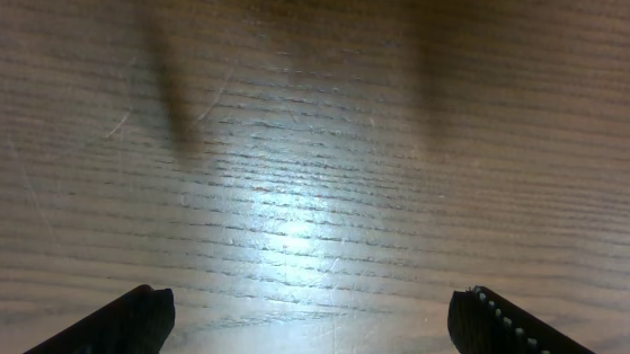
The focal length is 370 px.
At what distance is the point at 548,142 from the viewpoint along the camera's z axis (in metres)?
0.131

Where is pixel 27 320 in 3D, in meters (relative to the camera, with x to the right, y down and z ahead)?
(-0.119, 0.060, 0.150)

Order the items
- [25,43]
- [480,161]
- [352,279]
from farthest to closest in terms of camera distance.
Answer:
[352,279] > [480,161] > [25,43]

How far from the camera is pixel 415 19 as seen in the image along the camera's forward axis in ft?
0.355

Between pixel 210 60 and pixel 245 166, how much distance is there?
0.118ft

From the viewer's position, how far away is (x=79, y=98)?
0.111m

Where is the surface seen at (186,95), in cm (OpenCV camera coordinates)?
(-4.0, -2.5, 11.3)

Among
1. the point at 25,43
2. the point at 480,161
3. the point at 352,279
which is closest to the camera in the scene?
the point at 25,43

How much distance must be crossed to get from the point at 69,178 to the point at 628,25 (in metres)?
0.188

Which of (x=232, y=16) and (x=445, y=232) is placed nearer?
(x=232, y=16)

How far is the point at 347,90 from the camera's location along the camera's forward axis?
0.116 meters

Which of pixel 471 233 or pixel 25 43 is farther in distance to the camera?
pixel 471 233

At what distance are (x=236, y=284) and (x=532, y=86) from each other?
13.1 centimetres

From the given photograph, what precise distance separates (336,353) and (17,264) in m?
0.138

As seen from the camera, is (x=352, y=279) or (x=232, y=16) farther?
(x=352, y=279)

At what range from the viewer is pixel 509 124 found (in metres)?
0.126

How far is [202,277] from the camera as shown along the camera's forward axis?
14.6cm

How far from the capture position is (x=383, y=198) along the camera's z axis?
136 millimetres

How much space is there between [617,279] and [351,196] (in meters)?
0.135

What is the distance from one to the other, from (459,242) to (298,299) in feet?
0.233

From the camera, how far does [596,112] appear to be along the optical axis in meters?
0.127

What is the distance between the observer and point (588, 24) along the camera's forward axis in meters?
0.113

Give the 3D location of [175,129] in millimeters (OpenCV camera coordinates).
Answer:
(-45, -15, 118)
